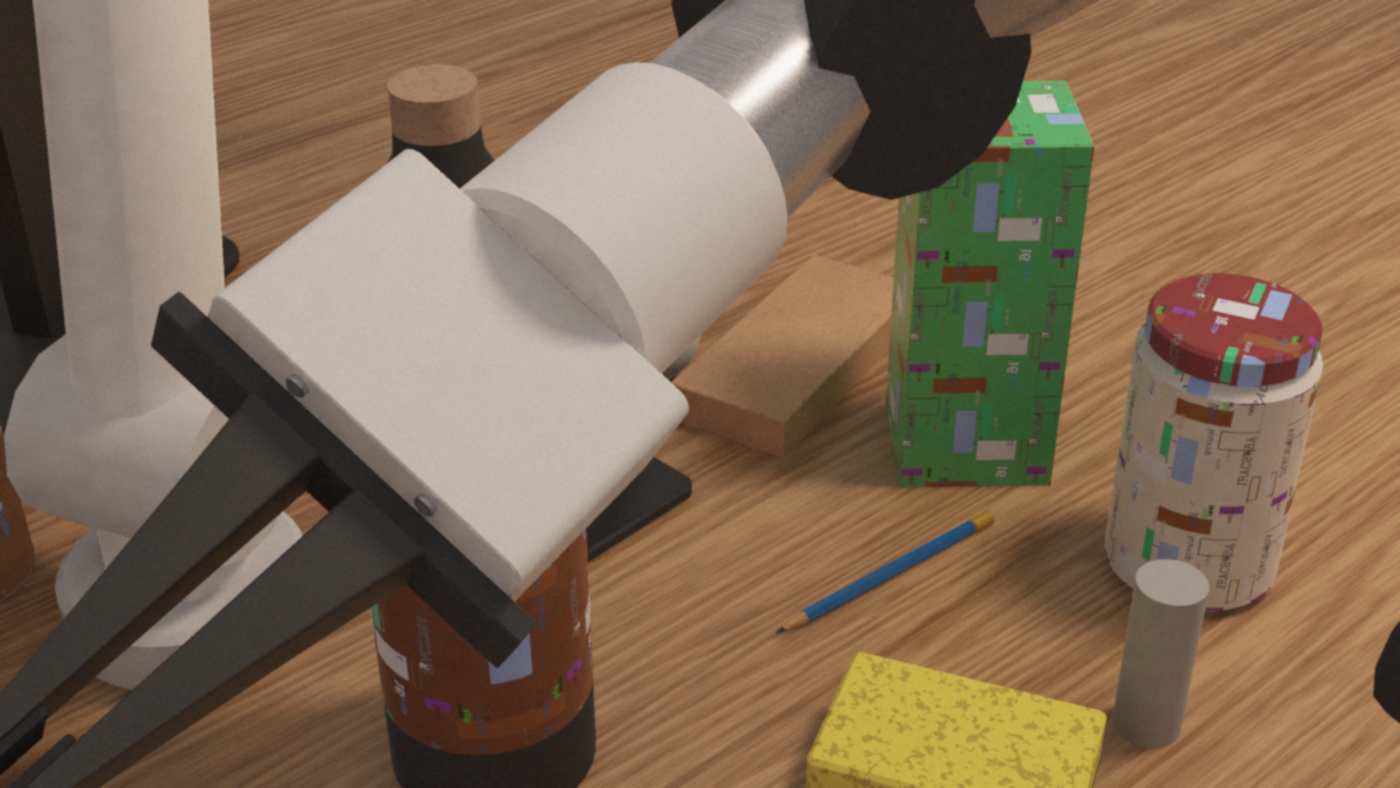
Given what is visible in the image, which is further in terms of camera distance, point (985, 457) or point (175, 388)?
point (985, 457)

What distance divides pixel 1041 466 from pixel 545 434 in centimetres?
60.9

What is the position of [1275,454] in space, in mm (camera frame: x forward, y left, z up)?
(809, -253, -27)

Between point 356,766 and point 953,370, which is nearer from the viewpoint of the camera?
point 356,766

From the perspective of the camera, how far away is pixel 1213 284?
2.733 feet

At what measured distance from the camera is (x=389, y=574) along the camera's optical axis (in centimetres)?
34.9

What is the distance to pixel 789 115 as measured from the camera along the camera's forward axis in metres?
0.421

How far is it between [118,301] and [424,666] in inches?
7.68

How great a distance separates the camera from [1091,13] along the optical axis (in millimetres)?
1456

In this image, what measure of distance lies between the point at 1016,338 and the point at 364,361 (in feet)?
1.901

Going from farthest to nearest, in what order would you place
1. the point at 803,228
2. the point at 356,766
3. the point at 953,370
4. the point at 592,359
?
1. the point at 803,228
2. the point at 953,370
3. the point at 356,766
4. the point at 592,359

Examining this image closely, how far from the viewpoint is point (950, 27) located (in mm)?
442

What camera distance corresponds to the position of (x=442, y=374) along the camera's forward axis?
36.3 centimetres

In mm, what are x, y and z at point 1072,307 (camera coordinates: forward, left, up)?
(884, -179, 42)

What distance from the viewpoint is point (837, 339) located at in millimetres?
1017

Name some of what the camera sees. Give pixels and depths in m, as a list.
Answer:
- jar (1215, 432): 0.801 m

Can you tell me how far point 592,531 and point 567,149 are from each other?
527 mm

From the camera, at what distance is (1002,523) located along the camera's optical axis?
920 mm
